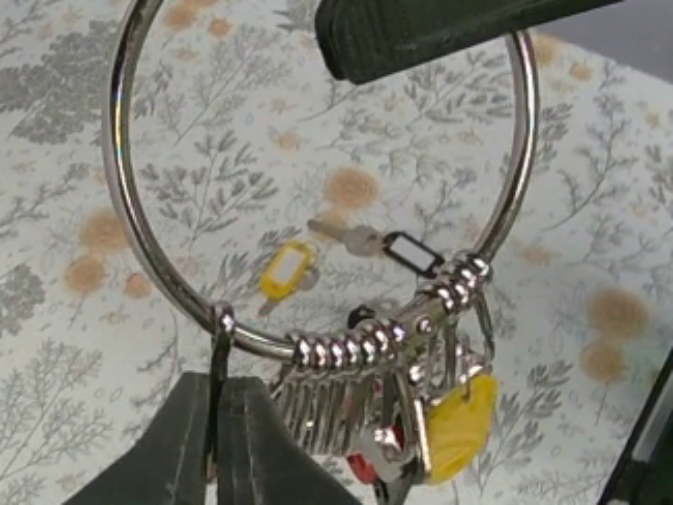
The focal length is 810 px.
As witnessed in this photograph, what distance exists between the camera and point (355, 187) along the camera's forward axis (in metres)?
0.61

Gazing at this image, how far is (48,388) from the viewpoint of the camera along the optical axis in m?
0.49

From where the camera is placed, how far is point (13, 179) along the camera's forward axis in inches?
23.24

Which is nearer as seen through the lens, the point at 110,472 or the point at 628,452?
the point at 110,472

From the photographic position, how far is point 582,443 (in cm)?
50.6

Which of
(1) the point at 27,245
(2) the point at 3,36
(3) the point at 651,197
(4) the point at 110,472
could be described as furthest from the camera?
(2) the point at 3,36

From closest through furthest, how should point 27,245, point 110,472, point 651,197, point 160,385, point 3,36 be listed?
point 110,472, point 160,385, point 27,245, point 651,197, point 3,36

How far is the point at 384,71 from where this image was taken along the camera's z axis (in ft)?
0.47

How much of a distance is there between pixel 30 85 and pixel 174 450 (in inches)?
24.46

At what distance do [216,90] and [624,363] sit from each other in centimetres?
36.9

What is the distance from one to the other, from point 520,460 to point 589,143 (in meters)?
0.28

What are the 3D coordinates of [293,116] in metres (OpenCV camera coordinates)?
(-0.036, -0.108, 0.650)

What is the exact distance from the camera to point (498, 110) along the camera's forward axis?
67.0 cm

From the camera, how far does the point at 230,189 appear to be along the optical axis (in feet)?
1.97

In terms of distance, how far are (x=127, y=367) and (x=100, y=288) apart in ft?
0.21

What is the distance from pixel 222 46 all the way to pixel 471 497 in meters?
0.42

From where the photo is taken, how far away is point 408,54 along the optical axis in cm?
14.3

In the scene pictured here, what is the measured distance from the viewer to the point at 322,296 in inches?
21.72

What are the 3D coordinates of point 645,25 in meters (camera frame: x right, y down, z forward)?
(0.264, -0.195, 0.743)

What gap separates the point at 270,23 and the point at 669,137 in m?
0.34

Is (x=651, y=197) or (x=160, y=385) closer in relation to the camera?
(x=160, y=385)

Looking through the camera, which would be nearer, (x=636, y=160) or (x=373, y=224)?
(x=373, y=224)

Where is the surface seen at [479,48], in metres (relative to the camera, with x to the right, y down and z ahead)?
(0.119, -0.172, 0.713)
